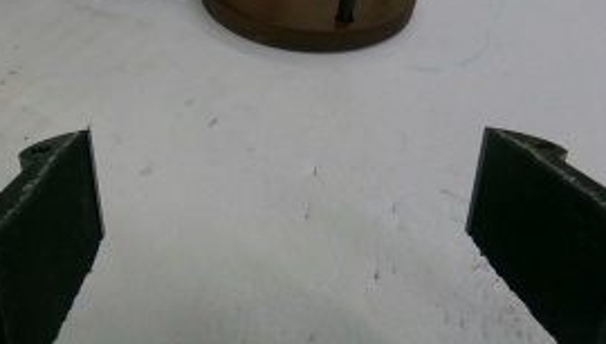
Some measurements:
What's the z-distance of the point at x=575, y=131 from the camera (mm)?

about 198 mm

What's the distance between the point at x=86, y=120 and the point at x=494, y=300 (mm)?

about 146 mm

Distance of the point at x=474, y=43 relative to the point at x=50, y=203 (mm)?

about 209 mm

